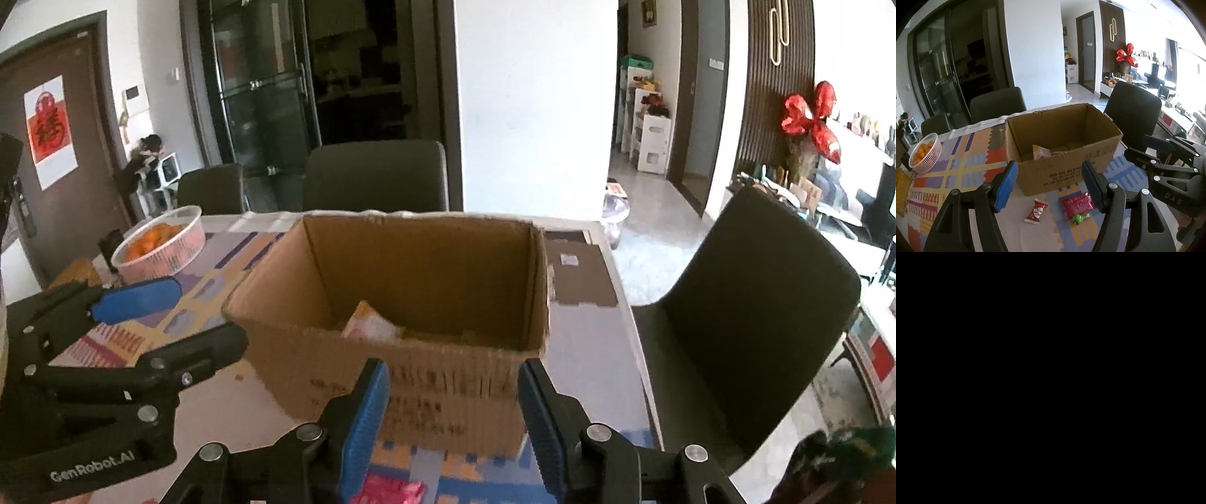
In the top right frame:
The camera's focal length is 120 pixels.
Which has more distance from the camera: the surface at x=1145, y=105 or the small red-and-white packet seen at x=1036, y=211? The surface at x=1145, y=105.
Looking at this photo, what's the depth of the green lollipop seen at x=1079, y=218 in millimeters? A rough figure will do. 199 mm.
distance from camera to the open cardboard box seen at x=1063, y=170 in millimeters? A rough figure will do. 223 mm.
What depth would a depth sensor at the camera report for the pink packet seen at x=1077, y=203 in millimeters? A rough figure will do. 233 mm.
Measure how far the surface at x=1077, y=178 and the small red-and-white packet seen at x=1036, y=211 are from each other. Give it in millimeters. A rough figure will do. 127 mm.
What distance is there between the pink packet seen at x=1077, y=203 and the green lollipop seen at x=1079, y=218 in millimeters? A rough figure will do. 39 mm.
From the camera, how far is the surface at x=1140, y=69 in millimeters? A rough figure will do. 2288 mm.
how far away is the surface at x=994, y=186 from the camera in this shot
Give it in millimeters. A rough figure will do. 75 mm.
